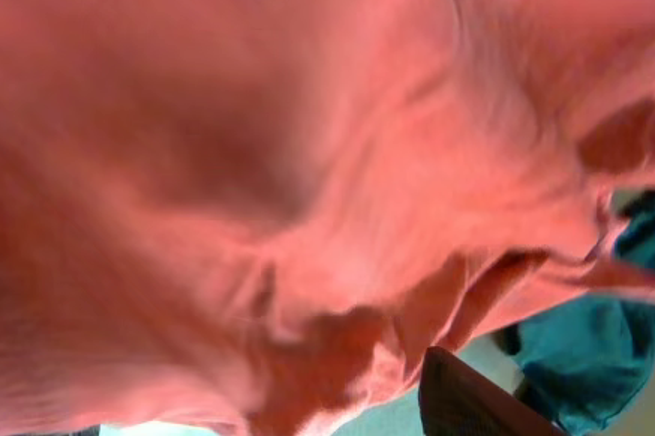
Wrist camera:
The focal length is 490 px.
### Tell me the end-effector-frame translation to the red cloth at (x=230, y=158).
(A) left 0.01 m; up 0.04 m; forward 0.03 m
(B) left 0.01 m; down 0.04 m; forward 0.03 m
A

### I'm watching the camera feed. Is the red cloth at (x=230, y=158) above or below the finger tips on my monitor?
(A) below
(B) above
B

